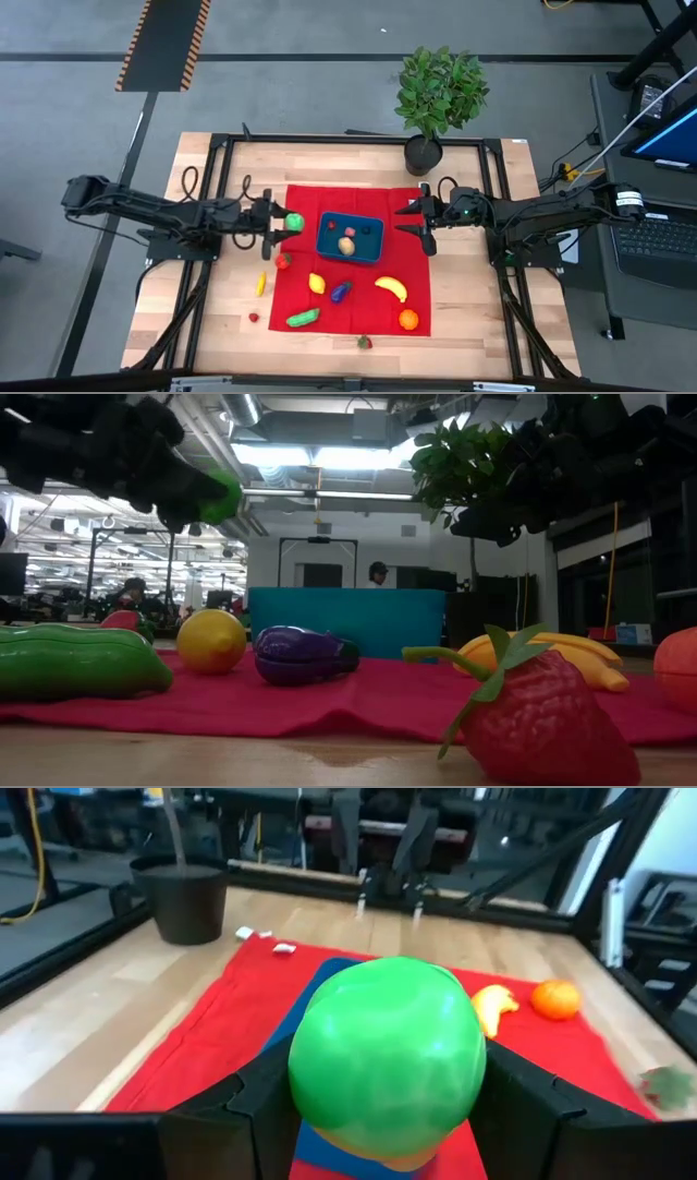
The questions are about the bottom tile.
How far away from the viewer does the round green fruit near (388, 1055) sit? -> 7.0 cm, roughly.
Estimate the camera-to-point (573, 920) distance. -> Estimated at 65.7 cm.
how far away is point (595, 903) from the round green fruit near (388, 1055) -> It comes to 71.2 cm.
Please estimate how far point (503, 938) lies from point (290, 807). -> I'd say 66.1 cm.
